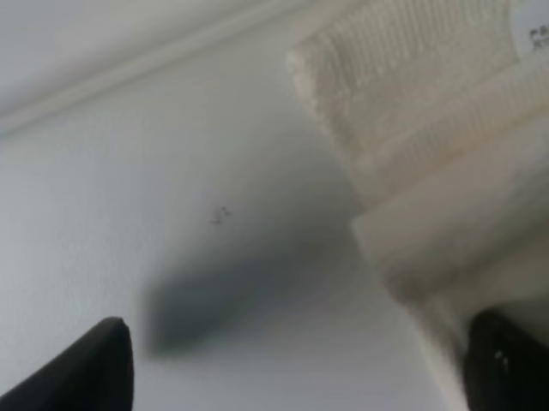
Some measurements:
Taking depth into account, the cream towel at (x=437, y=145) and the point at (x=69, y=332) are 9.3 cm apart.
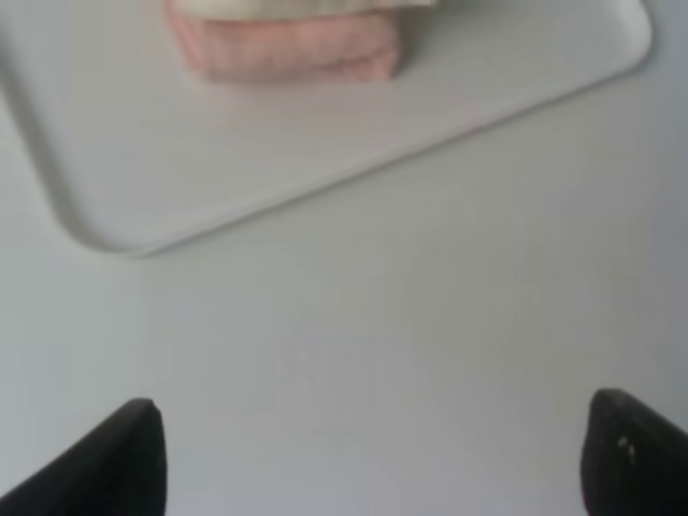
Taking depth into account, the tray at (x=269, y=149) and the point at (x=549, y=154) are 16.7 cm apart.
